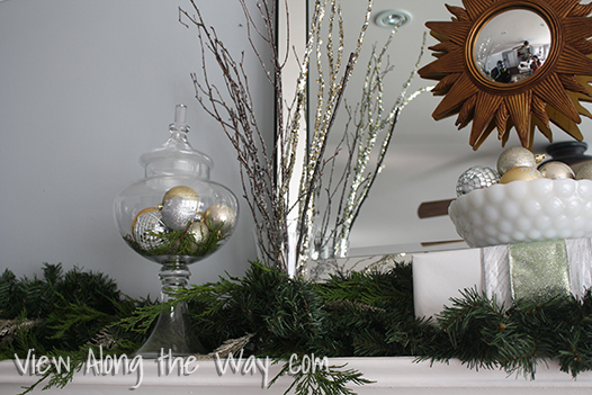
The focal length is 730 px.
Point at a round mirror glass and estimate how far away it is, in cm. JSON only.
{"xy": [512, 46], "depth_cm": 115.5}
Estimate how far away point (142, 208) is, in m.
1.25
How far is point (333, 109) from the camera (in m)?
1.42
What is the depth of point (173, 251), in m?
1.21
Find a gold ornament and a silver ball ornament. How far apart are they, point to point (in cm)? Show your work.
Gold ornament: pixel (520, 174), depth ≈ 102.3 cm
Silver ball ornament: pixel (476, 179), depth ≈ 108.1 cm
Offset across the image ≈ 4.7 cm
Depth offset = 108.1 − 102.3 = 5.8 cm
Distance = √(offset across the image² + depth offset²) = √(4.7² + 5.8²) = 7.5 cm
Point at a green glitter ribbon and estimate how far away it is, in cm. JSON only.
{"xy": [539, 270], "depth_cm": 96.5}
